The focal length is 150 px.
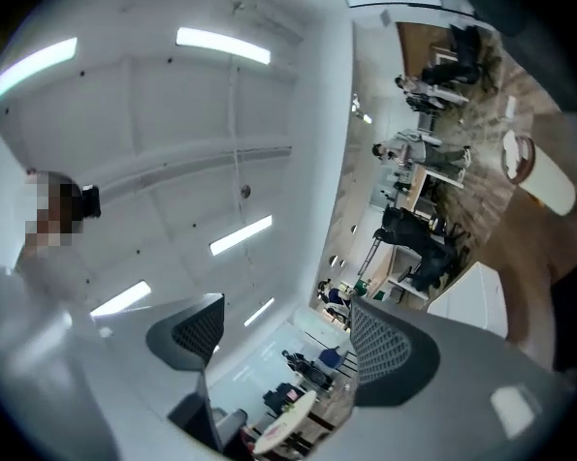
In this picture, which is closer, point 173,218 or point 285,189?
point 173,218

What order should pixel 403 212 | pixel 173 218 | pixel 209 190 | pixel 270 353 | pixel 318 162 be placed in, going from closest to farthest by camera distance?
1. pixel 403 212
2. pixel 173 218
3. pixel 209 190
4. pixel 318 162
5. pixel 270 353

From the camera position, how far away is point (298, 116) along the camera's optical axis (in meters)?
2.513

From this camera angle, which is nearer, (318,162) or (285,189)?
(318,162)

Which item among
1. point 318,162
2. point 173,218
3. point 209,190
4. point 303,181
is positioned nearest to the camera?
point 173,218

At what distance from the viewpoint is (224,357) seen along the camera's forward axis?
11.902ft

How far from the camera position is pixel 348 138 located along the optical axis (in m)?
2.278

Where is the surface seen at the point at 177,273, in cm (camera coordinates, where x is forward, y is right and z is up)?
(238.7, -214.7, -84.6)

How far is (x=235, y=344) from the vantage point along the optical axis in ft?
13.127

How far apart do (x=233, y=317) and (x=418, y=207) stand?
19.814ft

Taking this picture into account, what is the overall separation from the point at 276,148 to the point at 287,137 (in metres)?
0.462

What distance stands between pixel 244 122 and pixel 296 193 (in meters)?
1.900

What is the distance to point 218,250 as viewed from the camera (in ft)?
6.398

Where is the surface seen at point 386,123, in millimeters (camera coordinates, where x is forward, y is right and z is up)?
(4523, 4035, 4394)

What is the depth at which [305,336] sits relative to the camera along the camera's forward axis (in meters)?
4.317

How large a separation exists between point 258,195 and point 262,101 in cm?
189.5

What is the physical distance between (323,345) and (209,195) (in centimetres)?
548.6

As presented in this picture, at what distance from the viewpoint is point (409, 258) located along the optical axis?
2.128m

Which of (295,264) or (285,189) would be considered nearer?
(285,189)

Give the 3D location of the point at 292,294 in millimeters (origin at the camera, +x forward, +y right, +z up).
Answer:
(5526, 156, -2561)

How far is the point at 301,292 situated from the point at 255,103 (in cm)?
577.3

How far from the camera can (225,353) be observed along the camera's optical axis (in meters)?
3.728

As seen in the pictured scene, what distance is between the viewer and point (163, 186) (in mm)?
1659
